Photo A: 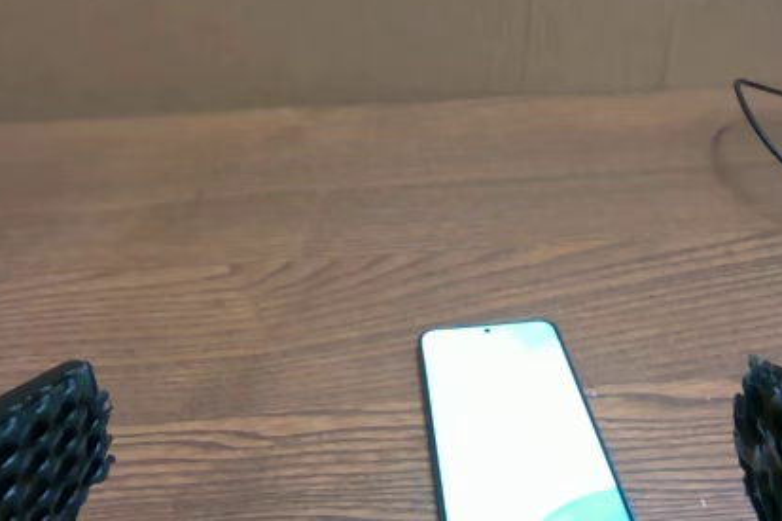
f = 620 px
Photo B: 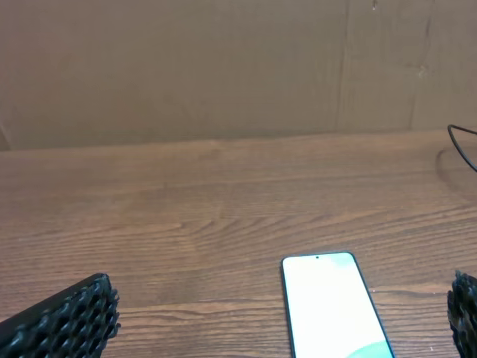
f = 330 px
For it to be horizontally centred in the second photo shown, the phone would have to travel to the left.
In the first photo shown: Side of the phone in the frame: right.
